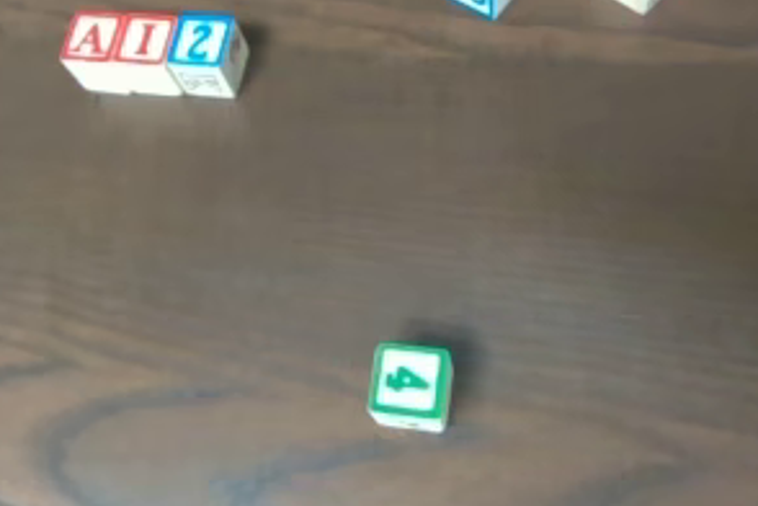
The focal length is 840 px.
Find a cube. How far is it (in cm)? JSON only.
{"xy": [408, 401], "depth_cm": 33.6}
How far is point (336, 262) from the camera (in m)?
0.393
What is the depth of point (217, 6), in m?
0.457
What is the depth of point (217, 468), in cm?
37.6
